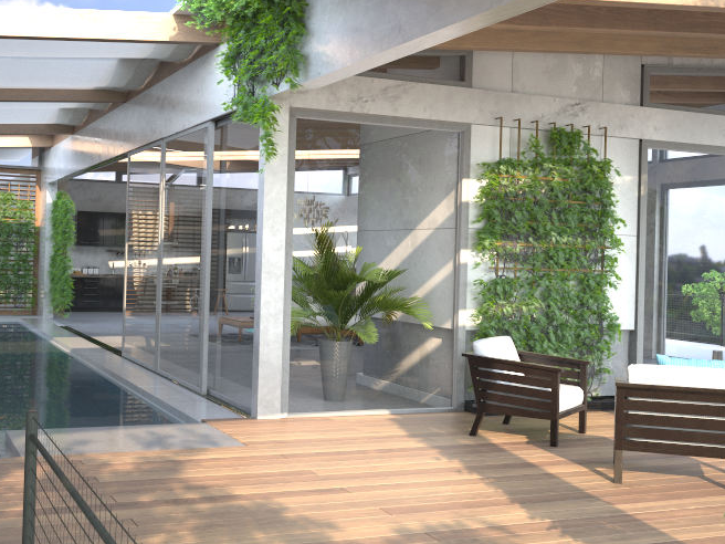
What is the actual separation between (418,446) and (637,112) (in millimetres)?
4520

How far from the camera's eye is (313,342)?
27.9 feet

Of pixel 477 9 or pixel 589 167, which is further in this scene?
pixel 589 167

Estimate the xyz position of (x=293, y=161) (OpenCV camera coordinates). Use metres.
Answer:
(-0.59, -0.94, 8.33)

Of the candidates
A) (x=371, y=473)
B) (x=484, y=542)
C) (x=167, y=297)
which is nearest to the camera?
(x=484, y=542)

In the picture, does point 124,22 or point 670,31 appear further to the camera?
point 124,22

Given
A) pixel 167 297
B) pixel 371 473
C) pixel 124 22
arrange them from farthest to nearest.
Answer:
pixel 167 297 → pixel 124 22 → pixel 371 473

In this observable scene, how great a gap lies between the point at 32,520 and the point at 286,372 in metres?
5.61

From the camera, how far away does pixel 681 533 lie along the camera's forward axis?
5252 millimetres

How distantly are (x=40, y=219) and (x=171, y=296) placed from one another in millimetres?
10667

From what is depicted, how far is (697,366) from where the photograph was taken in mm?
6408

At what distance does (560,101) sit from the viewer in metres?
9.53

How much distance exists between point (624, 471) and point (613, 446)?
0.28 metres

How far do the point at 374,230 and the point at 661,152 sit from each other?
3365mm

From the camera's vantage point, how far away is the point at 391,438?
7.61 metres

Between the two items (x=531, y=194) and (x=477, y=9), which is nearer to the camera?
(x=477, y=9)

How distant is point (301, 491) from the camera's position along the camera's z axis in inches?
227

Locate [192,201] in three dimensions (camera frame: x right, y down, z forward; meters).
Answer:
(-1.77, -0.73, 10.13)

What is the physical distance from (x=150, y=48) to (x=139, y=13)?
3.32ft

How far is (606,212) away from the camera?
959cm

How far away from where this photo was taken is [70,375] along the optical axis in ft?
37.0

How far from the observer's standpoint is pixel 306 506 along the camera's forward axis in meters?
5.43

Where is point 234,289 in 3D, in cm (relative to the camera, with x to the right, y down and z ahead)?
(-119, 16, 912)
